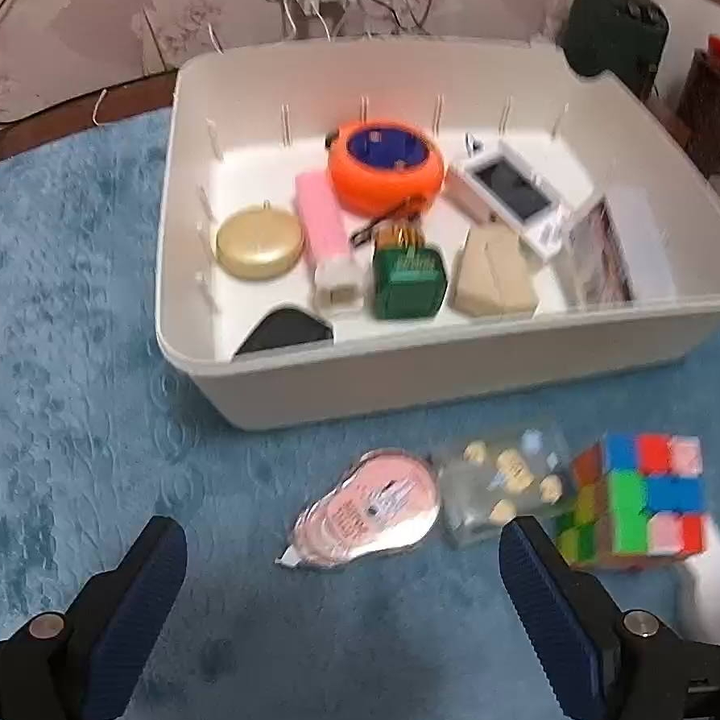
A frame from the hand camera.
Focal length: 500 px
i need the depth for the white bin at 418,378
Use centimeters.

~21 centimeters

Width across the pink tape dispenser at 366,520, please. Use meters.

~0.04 meters

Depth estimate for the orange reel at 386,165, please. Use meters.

~0.28 meters

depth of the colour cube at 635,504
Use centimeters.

~18 centimeters

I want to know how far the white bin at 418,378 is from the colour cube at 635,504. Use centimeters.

~11 centimeters

